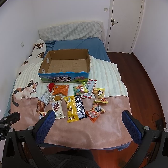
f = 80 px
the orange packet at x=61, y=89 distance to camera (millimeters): 538
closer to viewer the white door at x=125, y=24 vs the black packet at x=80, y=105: black packet
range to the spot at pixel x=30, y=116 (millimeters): 447
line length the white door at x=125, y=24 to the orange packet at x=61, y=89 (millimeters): 2141
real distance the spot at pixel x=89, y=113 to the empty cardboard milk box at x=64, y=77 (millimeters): 276
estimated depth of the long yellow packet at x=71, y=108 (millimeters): 466
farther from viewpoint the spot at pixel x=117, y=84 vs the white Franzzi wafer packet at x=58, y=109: spot at pixel x=117, y=84
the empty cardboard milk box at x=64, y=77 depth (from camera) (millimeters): 508
